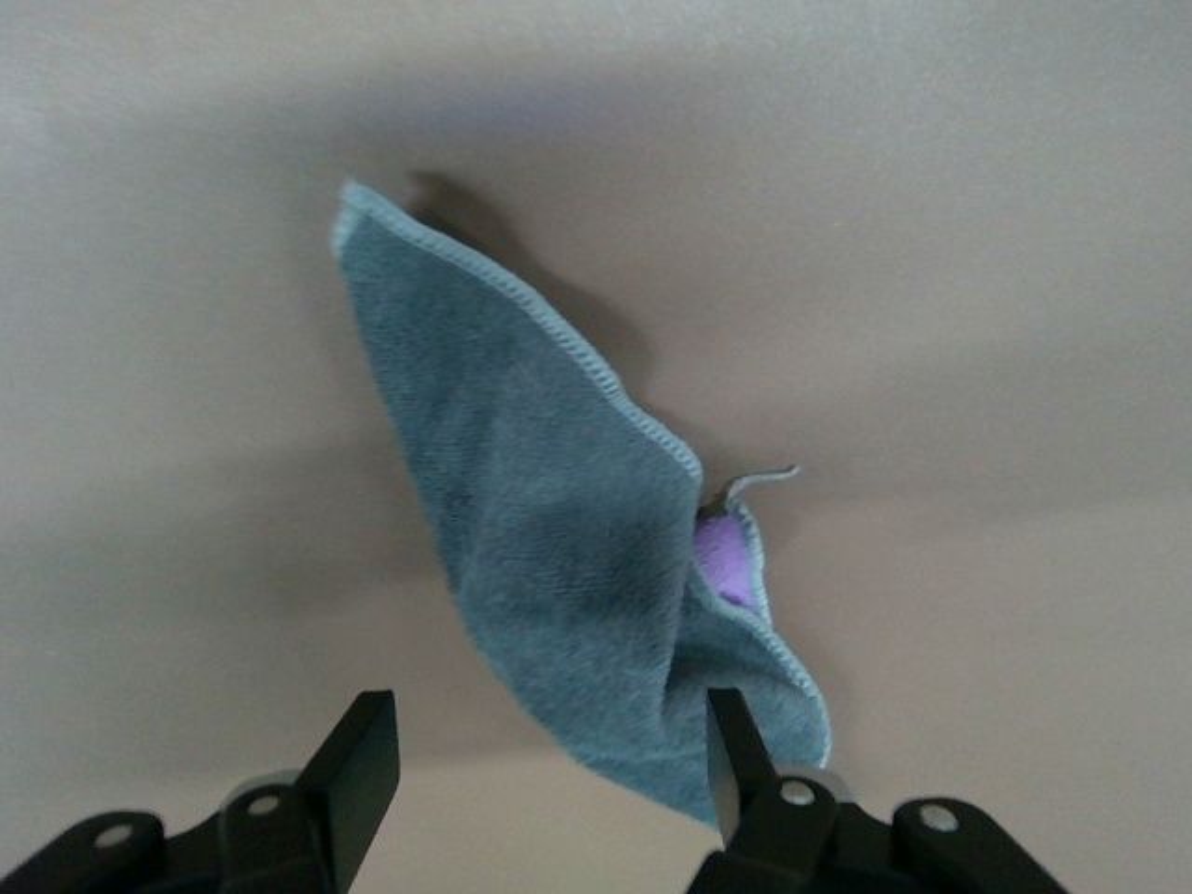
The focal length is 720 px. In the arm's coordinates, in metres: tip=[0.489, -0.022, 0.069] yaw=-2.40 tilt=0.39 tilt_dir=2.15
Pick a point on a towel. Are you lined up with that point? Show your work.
Towel: at (609, 606)
Going straight down, the gripper lands at: (572, 569)
Error right in the image ≈ 0.010 m
Error up in the image ≈ -0.011 m
Image right, in the arm's axes = (cos(yaw), sin(yaw)) = (cos(-2.40), sin(-2.40)) = (-0.737, -0.675)
Image up, in the arm's axes = (-sin(yaw), cos(yaw)) = (0.675, -0.737)
Move = error right × image right + error up × image up = 0.010 × (-0.737, -0.675) + (-0.011) × (0.675, -0.737) = (-0.015, 0.001) m
Goal = tip + move = (0.489, -0.022) + (-0.015, 0.001) = (0.474, -0.021) m
Length of the move = √((-0.015)² + 0.001²) = 0.015 m
Lined up (within 0.02 m)? 0.015 < 0.02, so yes
